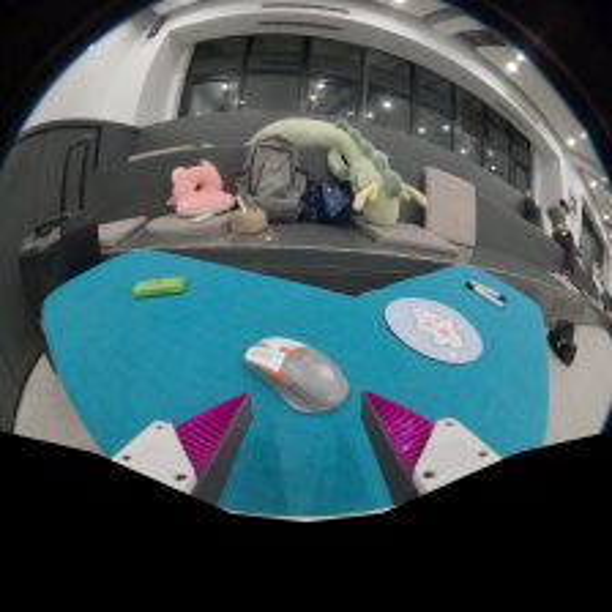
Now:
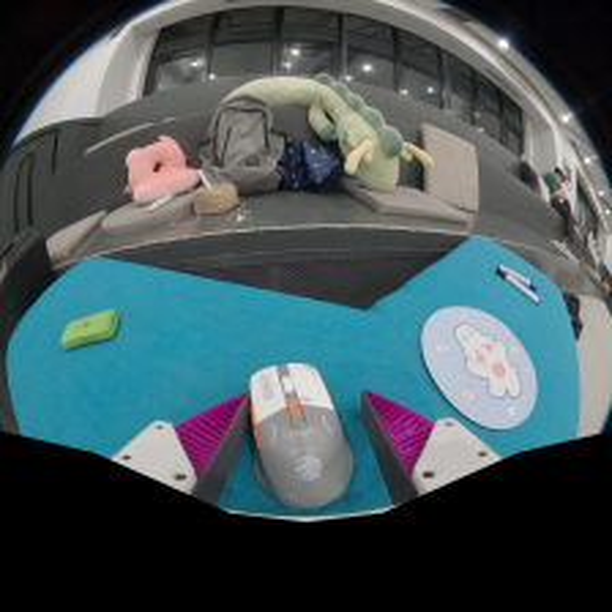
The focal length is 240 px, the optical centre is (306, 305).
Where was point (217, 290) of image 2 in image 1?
[256, 277]
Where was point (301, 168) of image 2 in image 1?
[319, 203]
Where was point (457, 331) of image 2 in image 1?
[413, 309]
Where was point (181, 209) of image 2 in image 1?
[220, 225]
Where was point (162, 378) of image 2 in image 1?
[222, 312]
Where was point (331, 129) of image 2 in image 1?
[346, 171]
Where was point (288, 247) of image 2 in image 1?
[304, 262]
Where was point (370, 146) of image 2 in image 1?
[375, 187]
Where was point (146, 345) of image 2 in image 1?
[208, 297]
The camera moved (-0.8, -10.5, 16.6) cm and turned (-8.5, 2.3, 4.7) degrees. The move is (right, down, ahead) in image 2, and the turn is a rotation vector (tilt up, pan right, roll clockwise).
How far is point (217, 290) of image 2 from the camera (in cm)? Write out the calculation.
Same point in image 1: (256, 277)
Lens distortion: small
With the camera's turn undone = (256, 277) rotated by (8.5, -2.3, -4.7) degrees = (241, 244)
Parallax in y = 244 - 290 = -46 px
Pixels from centre = 244 - 305 = -61 px
Depth = (focal length · move down - pixels from centre · move ahead) / parallax = (240 · (-10.5) - (-61) · 16.6) / (-46) = (-2520 - (-1012.6)) / (-46) = -1507.4 / (-46) = 32.8 cm
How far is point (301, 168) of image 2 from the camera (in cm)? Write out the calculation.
Same point in image 1: (319, 203)
Lens distortion: too large to triangulate
Depth by eye ≈ 83.0 cm
